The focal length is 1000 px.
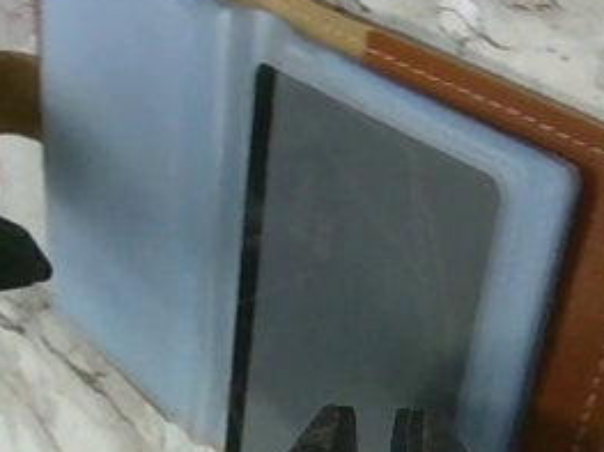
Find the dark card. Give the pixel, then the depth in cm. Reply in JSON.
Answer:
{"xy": [364, 251], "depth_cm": 16.4}

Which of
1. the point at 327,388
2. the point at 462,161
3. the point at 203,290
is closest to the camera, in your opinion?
the point at 462,161

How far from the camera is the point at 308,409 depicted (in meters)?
0.18

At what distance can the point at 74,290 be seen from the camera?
247 mm

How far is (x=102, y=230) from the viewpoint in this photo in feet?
0.75

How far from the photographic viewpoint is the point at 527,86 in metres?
0.14

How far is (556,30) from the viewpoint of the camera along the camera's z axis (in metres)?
0.13

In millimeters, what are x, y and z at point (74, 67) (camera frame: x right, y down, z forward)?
(-47, -33, 221)

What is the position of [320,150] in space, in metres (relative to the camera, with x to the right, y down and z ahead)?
(0.004, -0.012, 0.168)

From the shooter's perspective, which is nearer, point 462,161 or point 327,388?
point 462,161

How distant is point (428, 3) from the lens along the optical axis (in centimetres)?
15.1

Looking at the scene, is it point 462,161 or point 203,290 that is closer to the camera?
point 462,161

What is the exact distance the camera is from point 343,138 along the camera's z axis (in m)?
0.16

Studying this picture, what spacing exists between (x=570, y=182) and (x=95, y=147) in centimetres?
12.1

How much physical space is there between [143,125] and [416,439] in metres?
0.10

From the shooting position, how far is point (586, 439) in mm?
139

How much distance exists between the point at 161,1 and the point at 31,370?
147 millimetres

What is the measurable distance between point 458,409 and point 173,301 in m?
0.08
